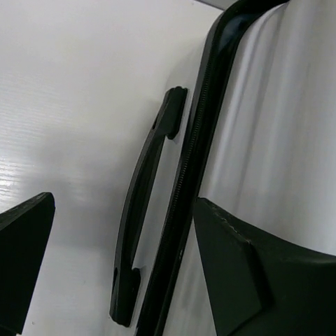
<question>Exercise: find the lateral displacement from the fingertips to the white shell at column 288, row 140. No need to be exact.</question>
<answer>My estimate is 3 inches right.</answer>
